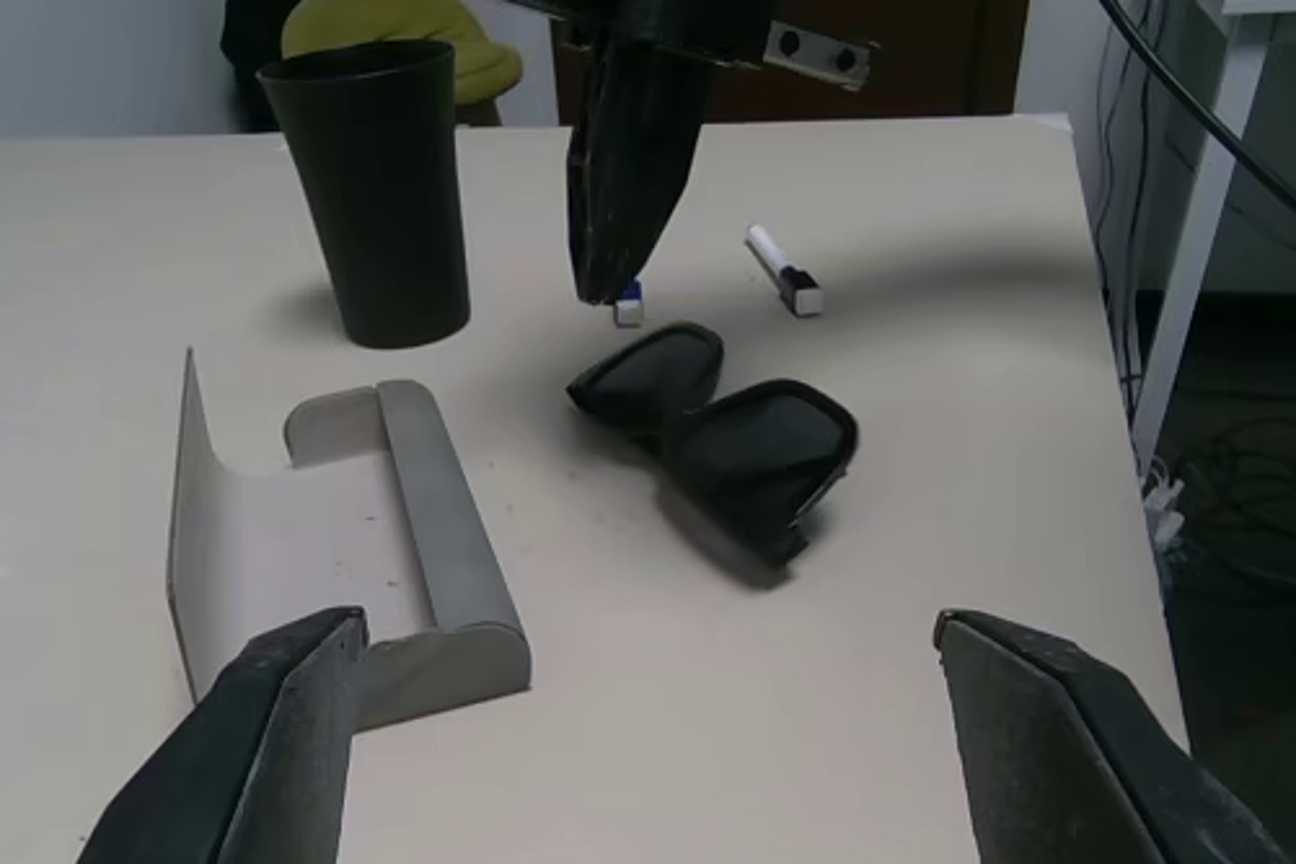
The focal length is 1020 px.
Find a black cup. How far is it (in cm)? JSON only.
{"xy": [363, 112], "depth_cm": 39.1}
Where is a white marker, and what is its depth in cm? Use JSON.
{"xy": [800, 293], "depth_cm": 44.4}
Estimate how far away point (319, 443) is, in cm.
37.2
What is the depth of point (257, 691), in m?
0.10
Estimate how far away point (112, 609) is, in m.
0.32
